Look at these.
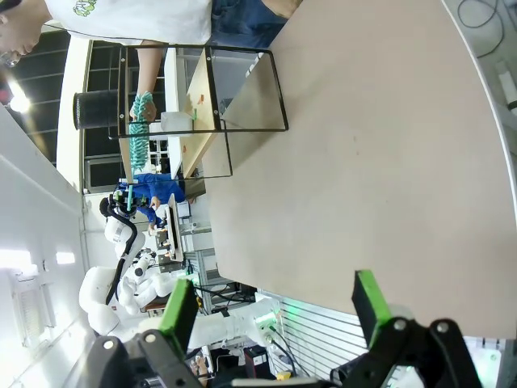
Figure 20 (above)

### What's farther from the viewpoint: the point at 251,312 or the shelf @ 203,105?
It would be the point at 251,312.

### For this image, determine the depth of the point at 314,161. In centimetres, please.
53.3 centimetres from the camera.

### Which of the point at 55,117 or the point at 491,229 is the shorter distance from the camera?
It's the point at 491,229.

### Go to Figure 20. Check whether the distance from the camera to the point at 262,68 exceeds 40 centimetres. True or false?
true

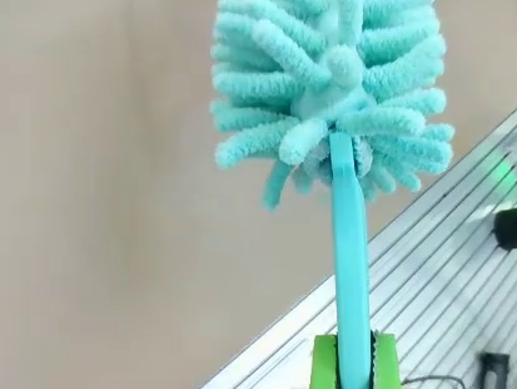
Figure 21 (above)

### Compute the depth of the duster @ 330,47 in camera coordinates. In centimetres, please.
Looks like 11.0 centimetres.

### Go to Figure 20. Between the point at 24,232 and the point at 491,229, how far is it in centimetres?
Just about 360.9 centimetres.

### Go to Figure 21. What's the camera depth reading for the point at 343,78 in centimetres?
Somewhere near 10.8 centimetres.

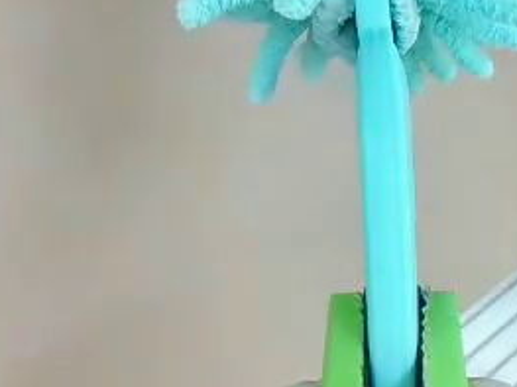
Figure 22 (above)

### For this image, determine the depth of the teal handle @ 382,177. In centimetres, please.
That's 12.5 centimetres.

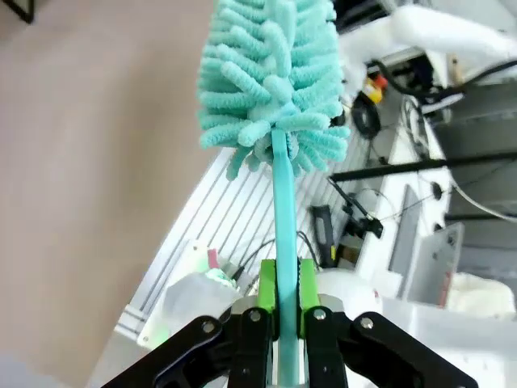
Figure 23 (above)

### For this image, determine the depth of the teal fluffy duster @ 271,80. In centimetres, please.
The teal fluffy duster @ 271,80 sits about 10.8 centimetres away.

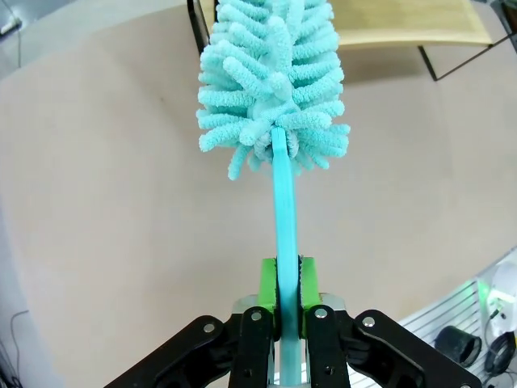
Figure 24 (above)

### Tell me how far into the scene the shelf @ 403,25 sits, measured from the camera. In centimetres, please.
The camera is 26.3 centimetres from the shelf @ 403,25.

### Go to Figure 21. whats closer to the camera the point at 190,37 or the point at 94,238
Closer: the point at 94,238

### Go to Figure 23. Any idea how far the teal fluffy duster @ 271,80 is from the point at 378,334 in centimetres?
The distance is about 10.0 centimetres.

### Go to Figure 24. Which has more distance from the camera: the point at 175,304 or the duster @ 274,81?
Farther: the point at 175,304

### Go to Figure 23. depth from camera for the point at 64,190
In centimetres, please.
Depth: 32.3 centimetres.

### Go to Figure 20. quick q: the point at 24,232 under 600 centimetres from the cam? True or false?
true

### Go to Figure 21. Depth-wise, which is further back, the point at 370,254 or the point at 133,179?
The point at 370,254 is farther.

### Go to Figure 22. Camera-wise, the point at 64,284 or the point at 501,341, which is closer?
The point at 64,284 is closer.

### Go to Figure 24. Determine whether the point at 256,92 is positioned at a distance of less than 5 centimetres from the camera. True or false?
false

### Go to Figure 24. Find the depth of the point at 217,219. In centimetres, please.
Roughly 38.9 centimetres from the viewpoint.

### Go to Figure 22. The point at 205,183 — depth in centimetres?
It's about 42.7 centimetres away.

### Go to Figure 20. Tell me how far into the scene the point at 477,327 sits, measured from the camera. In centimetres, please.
Roughly 24.7 centimetres.

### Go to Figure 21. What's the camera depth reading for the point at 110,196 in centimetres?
About 38.3 centimetres from the camera.

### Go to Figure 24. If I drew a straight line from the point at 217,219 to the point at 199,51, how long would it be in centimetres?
roughly 25.1 centimetres

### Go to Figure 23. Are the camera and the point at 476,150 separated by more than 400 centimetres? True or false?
false

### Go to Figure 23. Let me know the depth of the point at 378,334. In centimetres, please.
8.5 centimetres or so.

